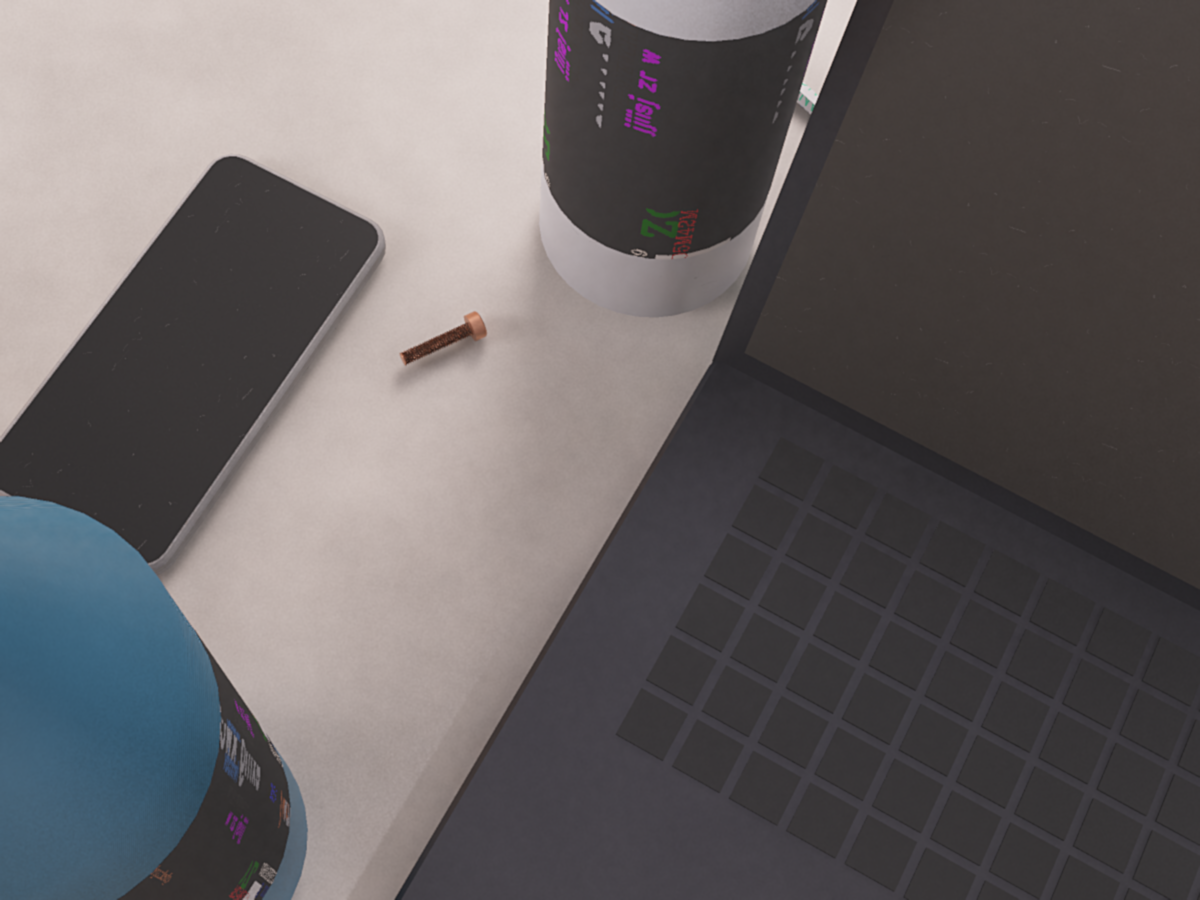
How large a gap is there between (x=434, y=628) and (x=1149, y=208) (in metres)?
0.240

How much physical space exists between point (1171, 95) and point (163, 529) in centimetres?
31.3

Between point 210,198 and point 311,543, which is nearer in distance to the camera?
point 311,543

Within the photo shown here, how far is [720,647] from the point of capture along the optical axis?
1.513 ft

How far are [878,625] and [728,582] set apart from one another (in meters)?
0.048

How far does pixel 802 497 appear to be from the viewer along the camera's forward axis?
0.482 meters

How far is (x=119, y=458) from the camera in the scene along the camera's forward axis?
1.567 ft

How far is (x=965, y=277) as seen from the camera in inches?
17.00

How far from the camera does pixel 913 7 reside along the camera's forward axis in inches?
15.11

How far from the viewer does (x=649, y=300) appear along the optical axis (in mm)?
506

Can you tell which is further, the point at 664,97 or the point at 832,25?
the point at 832,25

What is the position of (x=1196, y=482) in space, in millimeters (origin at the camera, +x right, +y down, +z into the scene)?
(174, 9, 443)

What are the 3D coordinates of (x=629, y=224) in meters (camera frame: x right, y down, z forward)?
(0.009, -0.069, 0.464)

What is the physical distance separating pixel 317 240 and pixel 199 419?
0.244 ft

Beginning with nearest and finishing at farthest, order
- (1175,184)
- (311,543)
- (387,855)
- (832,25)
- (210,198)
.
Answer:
(1175,184) → (387,855) → (311,543) → (210,198) → (832,25)

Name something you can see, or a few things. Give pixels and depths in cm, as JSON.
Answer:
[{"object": "bolt", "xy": [447, 338], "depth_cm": 50.2}]

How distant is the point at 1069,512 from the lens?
473 mm

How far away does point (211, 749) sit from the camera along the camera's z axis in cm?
29.8
